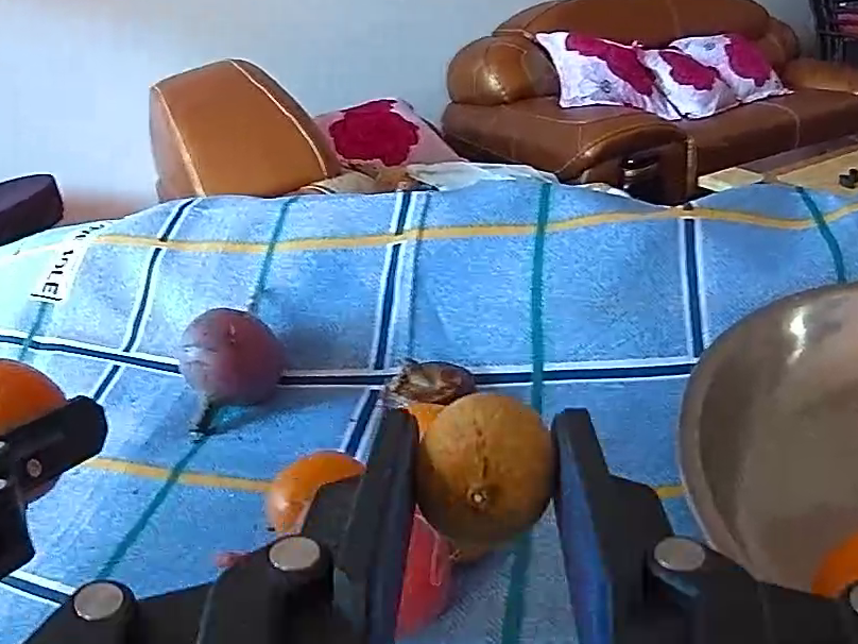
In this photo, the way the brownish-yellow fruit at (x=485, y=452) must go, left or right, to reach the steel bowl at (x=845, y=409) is right.
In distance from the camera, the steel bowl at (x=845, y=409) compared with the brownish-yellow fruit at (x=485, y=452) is farther.
